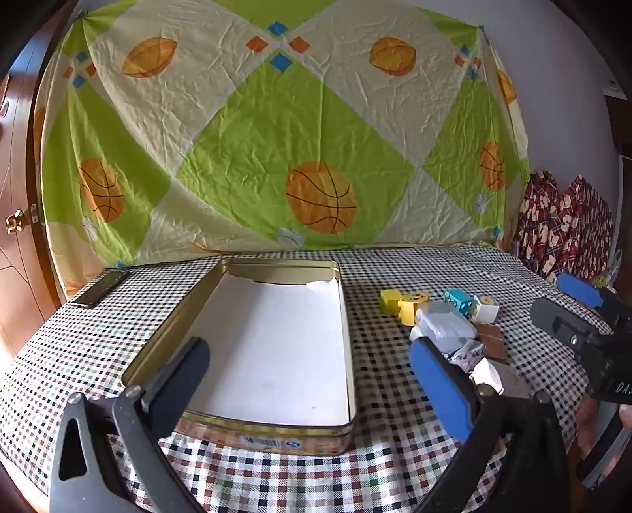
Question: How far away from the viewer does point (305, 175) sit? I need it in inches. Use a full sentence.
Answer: From the viewpoint of this photo, point (305, 175) is 18.5 in away.

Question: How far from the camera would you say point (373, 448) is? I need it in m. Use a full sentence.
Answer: From the viewpoint of this photo, point (373, 448) is 0.151 m away.

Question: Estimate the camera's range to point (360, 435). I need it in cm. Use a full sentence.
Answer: The distance between the lens and point (360, 435) is 16.6 cm.

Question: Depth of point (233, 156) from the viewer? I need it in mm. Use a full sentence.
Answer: From where the picture was taken, point (233, 156) is about 426 mm away.

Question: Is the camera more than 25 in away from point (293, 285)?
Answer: no

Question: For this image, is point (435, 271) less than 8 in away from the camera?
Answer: no

